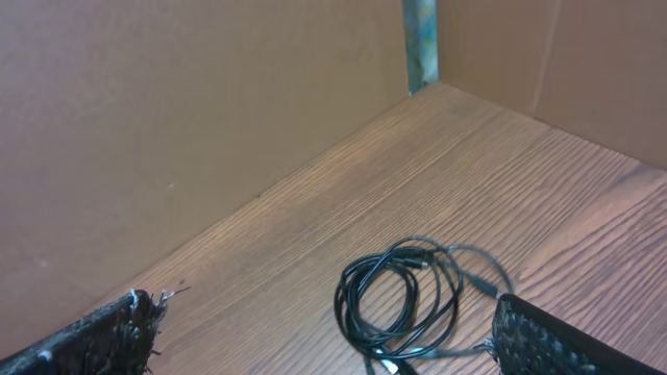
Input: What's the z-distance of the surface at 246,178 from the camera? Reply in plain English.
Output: The estimated depth of the surface at 246,178 from the camera is 57.2 centimeters.
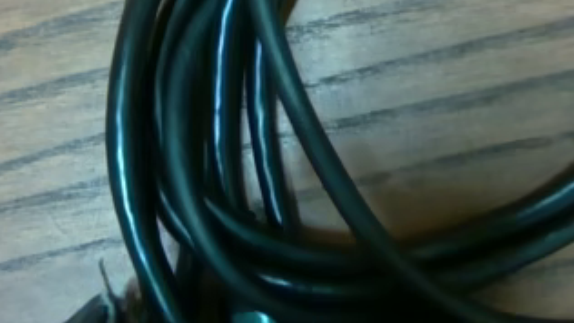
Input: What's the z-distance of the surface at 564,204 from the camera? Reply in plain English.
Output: The estimated depth of the surface at 564,204 from the camera is 9.7 centimeters.
